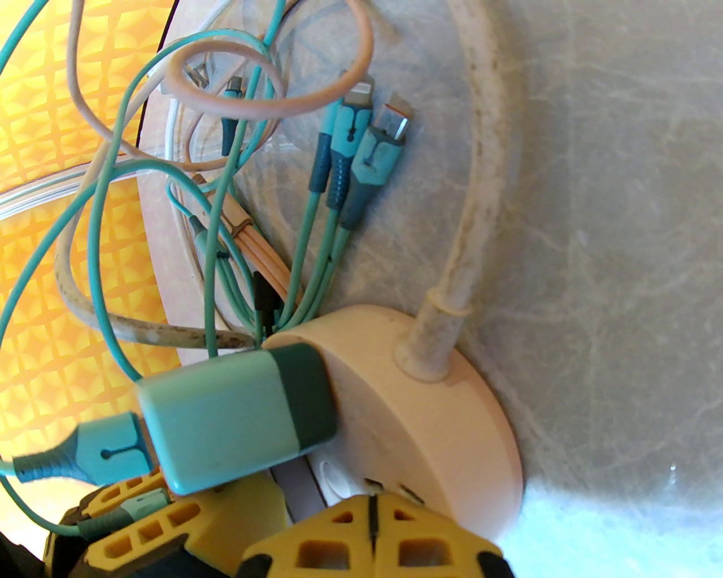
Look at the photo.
The round cream socket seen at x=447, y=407 relative to the end effector axis, up/down, as seen from the wrist camera?
Up by 2.7 centimetres.
What horizontal-and-vertical displacement aligns the gripper with the mint plug?
Left by 3.2 centimetres, up by 2.9 centimetres.
How far do I shift left or right to line up with the round cream socket?
Right by 1.7 centimetres.
how far is the round cream socket in front of gripper along the direction its pointing
Roughly 0.7 centimetres.
